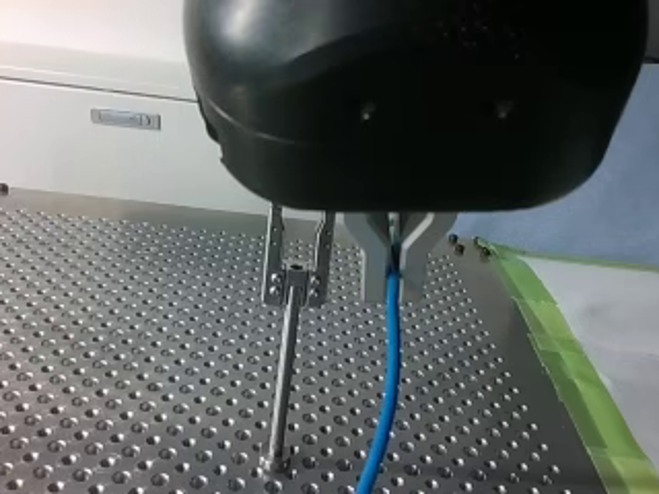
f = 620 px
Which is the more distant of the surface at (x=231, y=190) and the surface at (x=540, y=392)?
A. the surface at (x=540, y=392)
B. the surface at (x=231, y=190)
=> B
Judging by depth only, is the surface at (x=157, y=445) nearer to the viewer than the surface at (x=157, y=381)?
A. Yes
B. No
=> A
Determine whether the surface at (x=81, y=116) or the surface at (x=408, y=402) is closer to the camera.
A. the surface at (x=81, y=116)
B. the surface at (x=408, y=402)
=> B
